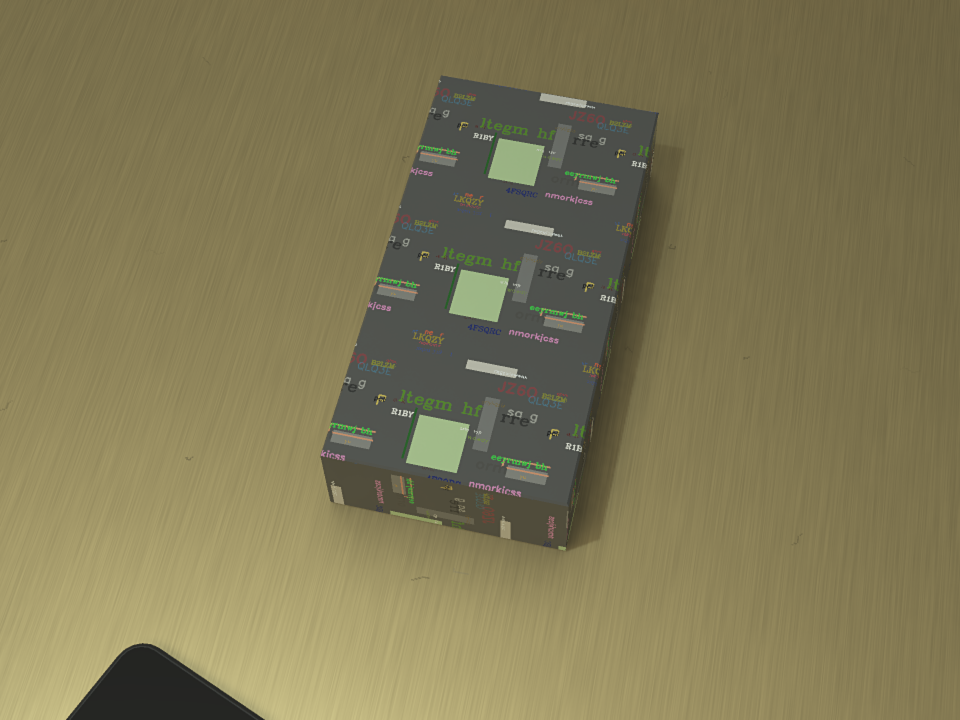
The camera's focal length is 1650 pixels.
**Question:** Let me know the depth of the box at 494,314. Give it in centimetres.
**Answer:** approx. 60.3 cm

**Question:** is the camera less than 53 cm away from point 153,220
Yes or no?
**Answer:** no

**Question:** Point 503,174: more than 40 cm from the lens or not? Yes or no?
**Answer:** yes

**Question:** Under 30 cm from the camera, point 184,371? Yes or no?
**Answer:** no

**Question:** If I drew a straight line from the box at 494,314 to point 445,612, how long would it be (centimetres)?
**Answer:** approx. 10.9 cm

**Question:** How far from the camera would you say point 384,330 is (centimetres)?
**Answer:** approx. 60.0 cm

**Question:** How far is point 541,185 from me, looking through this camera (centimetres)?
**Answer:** approx. 63.2 cm

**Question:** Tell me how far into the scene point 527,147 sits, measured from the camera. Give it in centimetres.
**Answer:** approx. 64.1 cm

